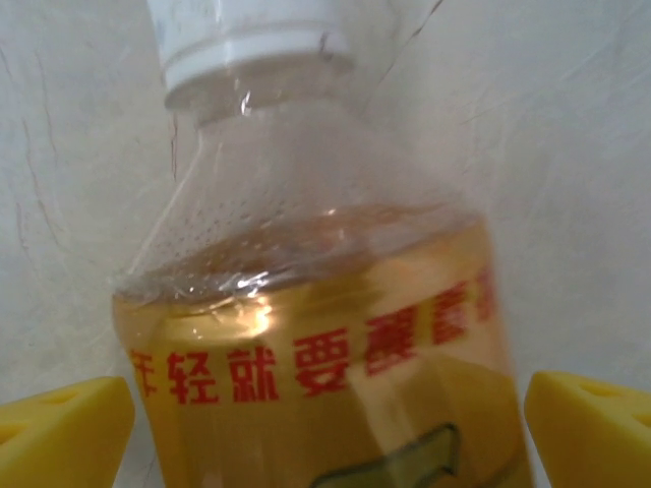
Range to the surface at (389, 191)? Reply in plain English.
In this image, the depth of the surface at (389, 191) is roughly 11 cm.
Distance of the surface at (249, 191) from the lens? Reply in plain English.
The surface at (249, 191) lies at roughly 10 cm from the camera.
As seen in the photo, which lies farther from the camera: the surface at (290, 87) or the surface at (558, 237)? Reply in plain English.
Of the surface at (290, 87) and the surface at (558, 237), the more remote from the camera is the surface at (558, 237).
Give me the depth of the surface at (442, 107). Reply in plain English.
Judging by eye, the surface at (442, 107) is 11 cm from the camera.
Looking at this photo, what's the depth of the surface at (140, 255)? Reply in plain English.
Along the camera's viewing axis, the surface at (140, 255) is 10 cm out.
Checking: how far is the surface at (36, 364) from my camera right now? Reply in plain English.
The surface at (36, 364) appears at a camera distance of 10 cm.
